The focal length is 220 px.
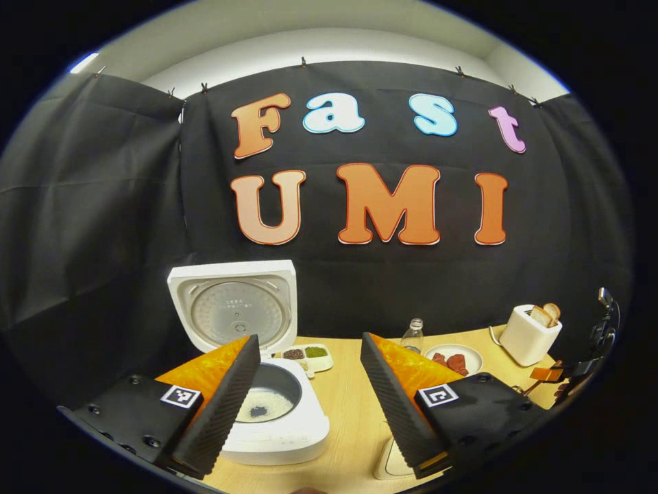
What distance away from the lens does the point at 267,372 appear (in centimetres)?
39.9

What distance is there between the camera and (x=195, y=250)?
0.93m

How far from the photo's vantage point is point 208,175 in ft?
2.83

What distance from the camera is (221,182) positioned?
0.86 metres

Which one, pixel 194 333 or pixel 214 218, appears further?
pixel 214 218

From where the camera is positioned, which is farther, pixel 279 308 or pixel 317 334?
pixel 317 334

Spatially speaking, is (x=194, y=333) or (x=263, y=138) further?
(x=263, y=138)

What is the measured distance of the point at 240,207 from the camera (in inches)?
33.50

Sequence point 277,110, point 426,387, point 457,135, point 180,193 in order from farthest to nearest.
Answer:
point 180,193, point 277,110, point 457,135, point 426,387

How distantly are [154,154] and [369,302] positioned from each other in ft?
3.77

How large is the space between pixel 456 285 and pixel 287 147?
83.6 centimetres

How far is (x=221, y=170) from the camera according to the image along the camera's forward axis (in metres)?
0.85

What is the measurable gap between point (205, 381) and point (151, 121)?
1.17 m

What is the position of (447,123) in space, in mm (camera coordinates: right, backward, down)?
(441, -590, -502)

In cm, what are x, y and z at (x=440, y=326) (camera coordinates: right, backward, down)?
(43.9, -72.1, 34.1)

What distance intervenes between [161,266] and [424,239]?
40.73 inches

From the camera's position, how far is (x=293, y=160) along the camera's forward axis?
740 mm

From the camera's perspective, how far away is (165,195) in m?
0.75

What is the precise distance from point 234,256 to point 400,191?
76.0 centimetres

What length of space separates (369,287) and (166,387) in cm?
74.2

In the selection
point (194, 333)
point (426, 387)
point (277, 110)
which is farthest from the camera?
point (277, 110)

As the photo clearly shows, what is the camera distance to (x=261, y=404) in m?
0.36

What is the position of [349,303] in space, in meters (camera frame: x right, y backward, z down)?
(0.080, -0.784, 0.237)
